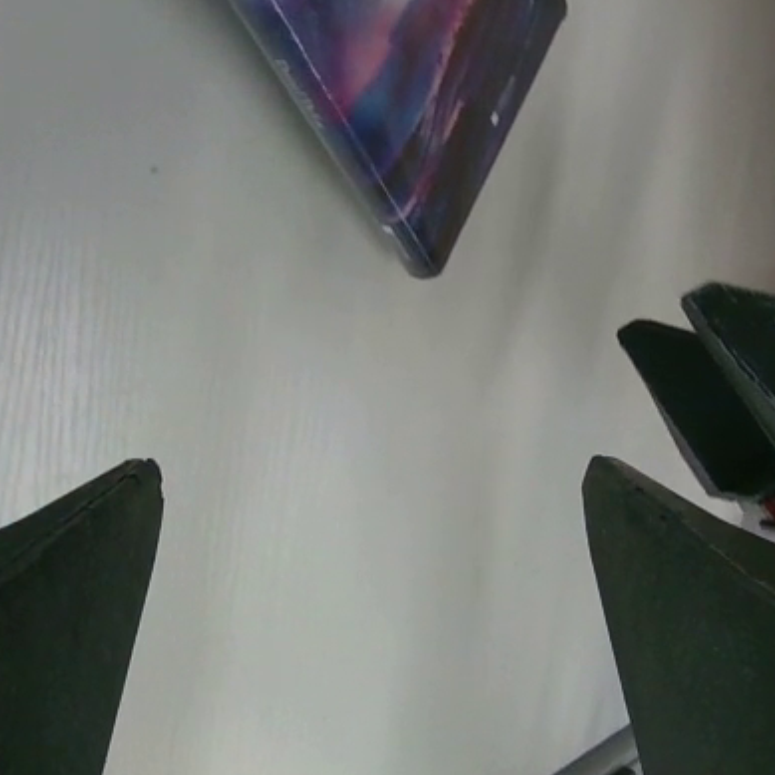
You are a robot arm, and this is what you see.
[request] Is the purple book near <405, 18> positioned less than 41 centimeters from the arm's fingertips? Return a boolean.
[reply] true
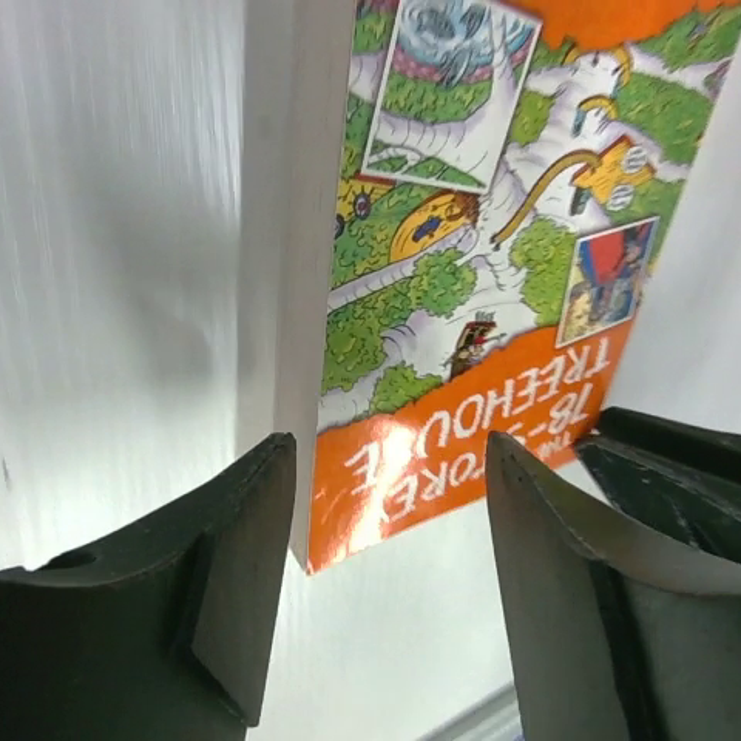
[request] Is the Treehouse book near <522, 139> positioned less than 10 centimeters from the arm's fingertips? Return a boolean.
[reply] true
